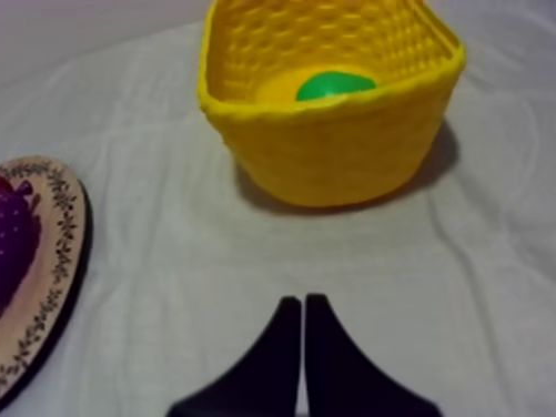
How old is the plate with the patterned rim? Can't tell from the photo.
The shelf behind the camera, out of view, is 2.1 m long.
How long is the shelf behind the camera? 2.1 m
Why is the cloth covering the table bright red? The cloth isn't red; it looks white or pale grey.
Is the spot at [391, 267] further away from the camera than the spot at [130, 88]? No.
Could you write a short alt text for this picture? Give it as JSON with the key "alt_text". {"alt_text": "A yellow basket holding a green object on a pale cloth, with a pattern-rimmed plate holding something purple at the left and dark gripper fingers at the bottom."}
